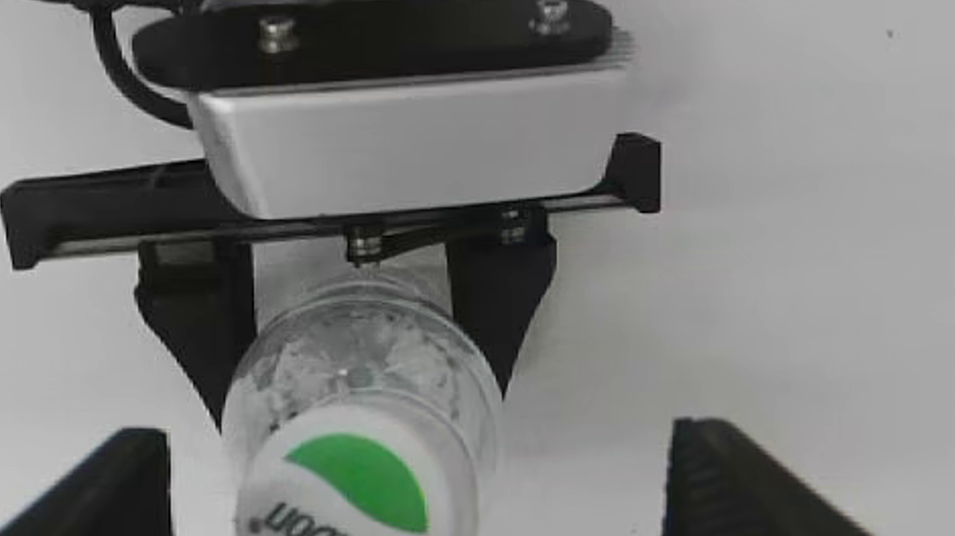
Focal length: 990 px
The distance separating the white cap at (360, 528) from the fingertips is 2.0 cm.
